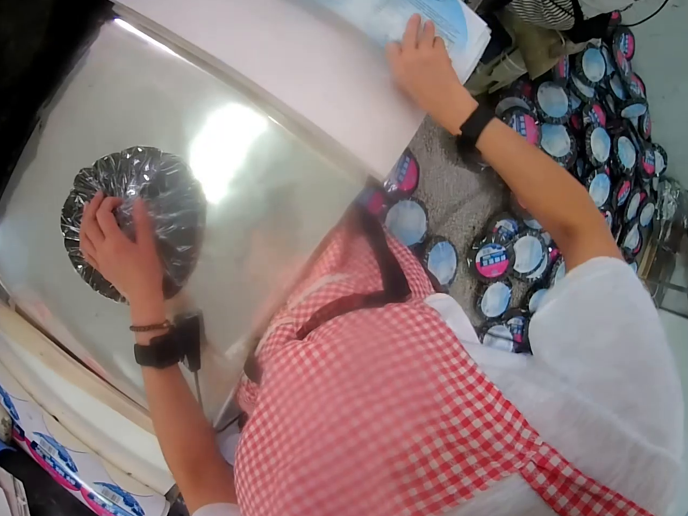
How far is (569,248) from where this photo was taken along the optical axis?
0.909ft

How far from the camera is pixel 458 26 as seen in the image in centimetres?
36.6

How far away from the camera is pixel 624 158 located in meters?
1.08

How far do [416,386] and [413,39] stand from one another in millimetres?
390

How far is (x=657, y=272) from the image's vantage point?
4.981 ft

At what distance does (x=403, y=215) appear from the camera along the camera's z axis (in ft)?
3.61

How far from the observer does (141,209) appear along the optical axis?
319mm

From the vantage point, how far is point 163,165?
329mm

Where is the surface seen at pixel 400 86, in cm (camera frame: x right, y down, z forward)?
(7.1, -21.6, 37.5)

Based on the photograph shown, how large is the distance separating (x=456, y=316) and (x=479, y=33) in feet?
1.33

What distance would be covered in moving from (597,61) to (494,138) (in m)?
1.29

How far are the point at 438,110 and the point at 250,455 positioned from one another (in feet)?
1.30

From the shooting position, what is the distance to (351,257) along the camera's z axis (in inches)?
16.31

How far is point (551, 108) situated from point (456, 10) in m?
0.96

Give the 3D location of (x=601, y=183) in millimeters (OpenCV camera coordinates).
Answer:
(1140, -321, 1111)

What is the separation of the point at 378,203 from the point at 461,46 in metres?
0.67

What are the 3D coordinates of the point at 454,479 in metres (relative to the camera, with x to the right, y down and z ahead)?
(0.060, 0.123, 0.145)

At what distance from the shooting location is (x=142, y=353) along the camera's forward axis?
12.30 inches
